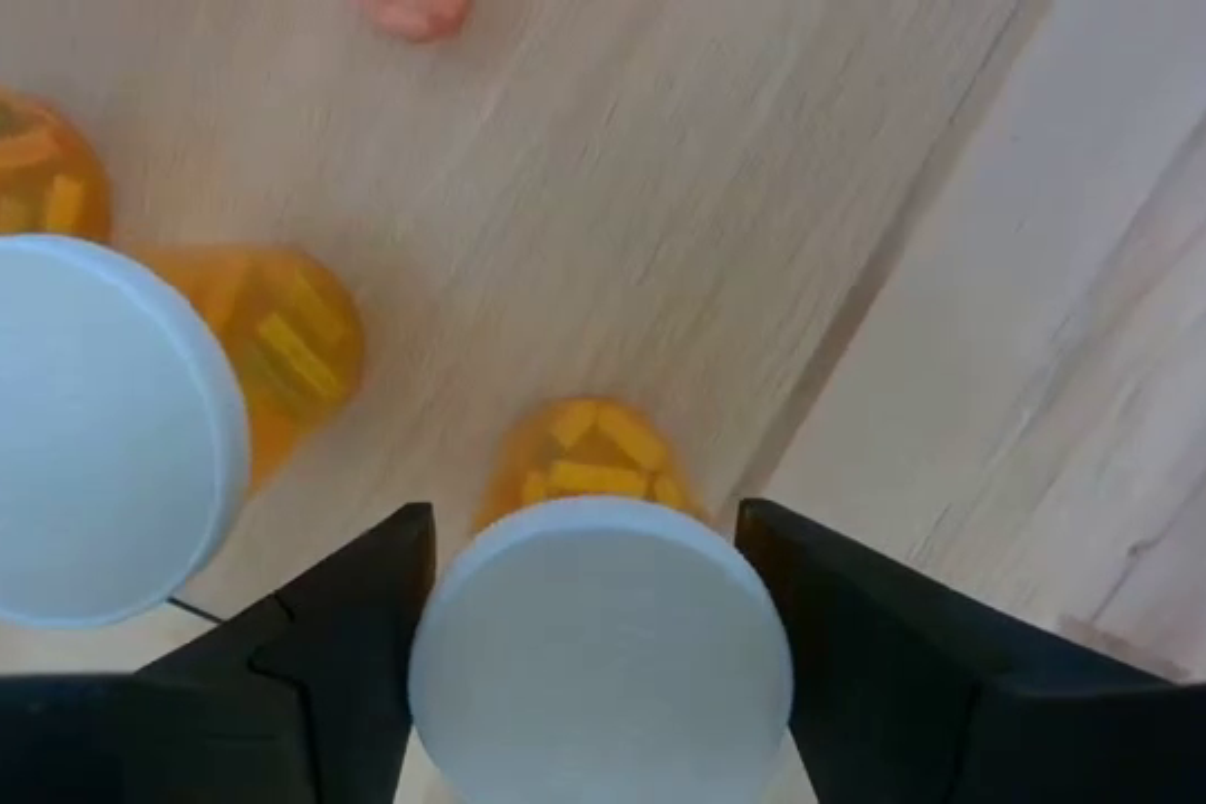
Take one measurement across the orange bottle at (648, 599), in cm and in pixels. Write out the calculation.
True span ≈ 3.9 cm
Opposite edges: (429, 599), (769, 599)
Apparent span = 769 - 429 = 340 px
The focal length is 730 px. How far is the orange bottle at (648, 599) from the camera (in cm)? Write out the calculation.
Depth = focal length * true span / apparent span = 730 * 3.9 / 340 = 8.4 cm
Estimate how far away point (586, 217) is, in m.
0.133
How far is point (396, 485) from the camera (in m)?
0.152
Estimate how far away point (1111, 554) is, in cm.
19.0
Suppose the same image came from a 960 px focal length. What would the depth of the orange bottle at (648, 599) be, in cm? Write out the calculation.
Depth = focal length * true span / apparent span = 960 * 3.9 / 340 = 11.0 cm
